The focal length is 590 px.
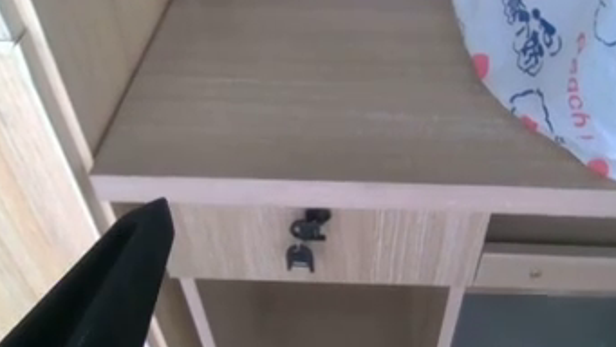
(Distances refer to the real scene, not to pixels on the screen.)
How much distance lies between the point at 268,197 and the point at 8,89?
7.74 inches

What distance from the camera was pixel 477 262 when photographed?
20.83 inches

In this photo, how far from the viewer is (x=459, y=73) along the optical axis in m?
0.562

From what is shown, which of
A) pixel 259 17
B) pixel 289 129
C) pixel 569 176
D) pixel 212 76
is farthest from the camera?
pixel 259 17

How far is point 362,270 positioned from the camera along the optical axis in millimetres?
543

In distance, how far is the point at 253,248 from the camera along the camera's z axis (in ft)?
1.743

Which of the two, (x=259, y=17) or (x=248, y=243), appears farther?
(x=259, y=17)

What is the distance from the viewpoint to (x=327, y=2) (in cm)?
65.7

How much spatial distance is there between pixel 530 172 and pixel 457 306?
0.637 ft

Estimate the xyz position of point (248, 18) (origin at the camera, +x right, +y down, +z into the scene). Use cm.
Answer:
(-6.0, -15.6, 63.6)

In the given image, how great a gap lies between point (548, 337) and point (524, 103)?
2.557ft

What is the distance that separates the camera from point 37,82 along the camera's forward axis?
430mm

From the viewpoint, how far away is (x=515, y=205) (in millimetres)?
454

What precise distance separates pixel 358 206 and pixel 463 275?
0.146m

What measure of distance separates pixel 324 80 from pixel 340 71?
0.067 ft

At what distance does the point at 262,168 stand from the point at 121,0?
20.2 centimetres

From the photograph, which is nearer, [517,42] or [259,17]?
[517,42]

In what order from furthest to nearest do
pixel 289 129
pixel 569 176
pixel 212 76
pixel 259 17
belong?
pixel 259 17 → pixel 212 76 → pixel 289 129 → pixel 569 176

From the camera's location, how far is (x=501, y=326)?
1117 mm

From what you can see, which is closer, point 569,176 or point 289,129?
point 569,176

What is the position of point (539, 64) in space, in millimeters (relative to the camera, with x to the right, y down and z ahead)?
(181, -84, 461)

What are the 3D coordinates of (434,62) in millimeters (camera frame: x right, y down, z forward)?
(123, -104, 575)

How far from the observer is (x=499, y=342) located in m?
1.093
